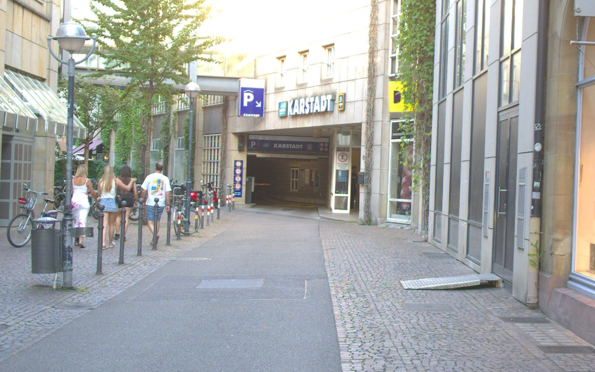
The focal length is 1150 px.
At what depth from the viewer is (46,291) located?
1474cm

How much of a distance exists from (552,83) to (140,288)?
6.28m

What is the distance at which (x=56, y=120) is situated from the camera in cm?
2635

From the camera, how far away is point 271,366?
29.9 feet

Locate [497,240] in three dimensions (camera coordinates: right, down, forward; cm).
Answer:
(286, 77, 1643)

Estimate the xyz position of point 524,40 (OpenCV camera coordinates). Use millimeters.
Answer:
(2982, -1899, 15129)

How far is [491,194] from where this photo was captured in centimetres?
1726

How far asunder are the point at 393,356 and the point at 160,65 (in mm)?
25604

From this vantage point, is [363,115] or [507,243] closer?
[507,243]

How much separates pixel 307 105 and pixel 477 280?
27.1 m

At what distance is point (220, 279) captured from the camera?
54.6 feet

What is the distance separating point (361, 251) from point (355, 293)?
26.0 ft

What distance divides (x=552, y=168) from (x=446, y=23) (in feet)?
45.8

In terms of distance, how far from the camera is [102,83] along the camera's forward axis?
41658 mm

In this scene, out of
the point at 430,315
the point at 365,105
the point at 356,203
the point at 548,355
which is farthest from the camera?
the point at 356,203

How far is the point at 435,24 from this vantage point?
1047 inches

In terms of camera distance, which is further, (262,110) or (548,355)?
(262,110)

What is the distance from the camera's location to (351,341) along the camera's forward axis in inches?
416

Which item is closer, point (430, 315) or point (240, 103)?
point (430, 315)

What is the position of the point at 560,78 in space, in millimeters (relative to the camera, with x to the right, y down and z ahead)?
(2995, -1209, 13115)

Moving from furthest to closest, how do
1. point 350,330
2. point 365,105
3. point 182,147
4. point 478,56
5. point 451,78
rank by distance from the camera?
point 182,147 > point 365,105 > point 451,78 > point 478,56 > point 350,330

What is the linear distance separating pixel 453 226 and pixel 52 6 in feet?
43.6

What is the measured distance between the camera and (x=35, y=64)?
28498 millimetres
